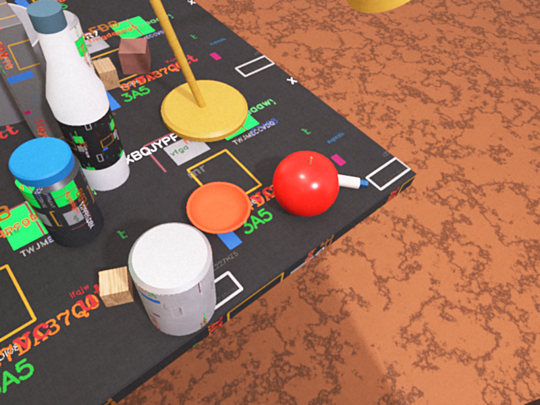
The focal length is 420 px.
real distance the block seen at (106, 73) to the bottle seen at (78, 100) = 23.6 centimeters.
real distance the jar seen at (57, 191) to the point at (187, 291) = 17.1 centimeters.
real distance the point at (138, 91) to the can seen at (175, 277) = 41.4 centimeters.
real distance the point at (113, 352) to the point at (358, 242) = 109.4 centimeters.
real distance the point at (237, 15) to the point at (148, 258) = 212.8 centimeters.
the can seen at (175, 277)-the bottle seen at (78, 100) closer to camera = The can.
